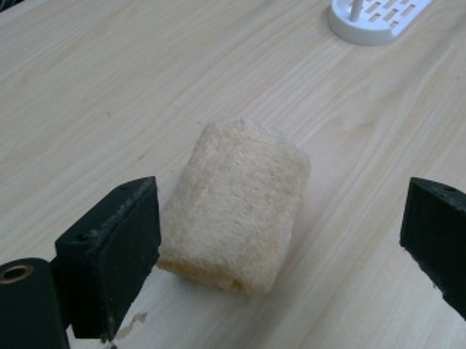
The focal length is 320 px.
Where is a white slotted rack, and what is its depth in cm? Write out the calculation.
Location: (373, 16)
Opposite edges: (328, 22), (411, 22)
Apparent size = 411 − 328 = 83 px
Physical size ≈ 7.4 cm
Depth = focal length × physical size ÷ apparent size = 320 × 7.4 ÷ 83 = 28.5 cm
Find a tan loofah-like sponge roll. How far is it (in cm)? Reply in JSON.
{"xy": [236, 205], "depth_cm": 13.7}
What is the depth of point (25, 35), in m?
0.30
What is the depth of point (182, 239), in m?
0.13
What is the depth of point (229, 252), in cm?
12.5
